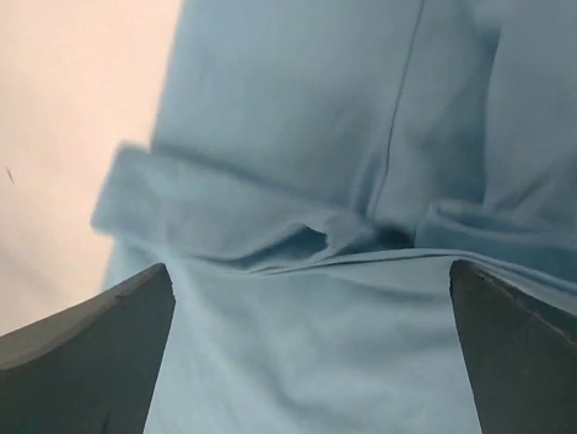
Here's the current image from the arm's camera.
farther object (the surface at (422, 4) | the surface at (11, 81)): the surface at (11, 81)
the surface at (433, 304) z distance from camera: 19.1 cm
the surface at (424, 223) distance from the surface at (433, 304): 3.5 cm
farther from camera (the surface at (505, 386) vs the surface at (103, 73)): the surface at (103, 73)
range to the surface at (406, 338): 19.8 cm
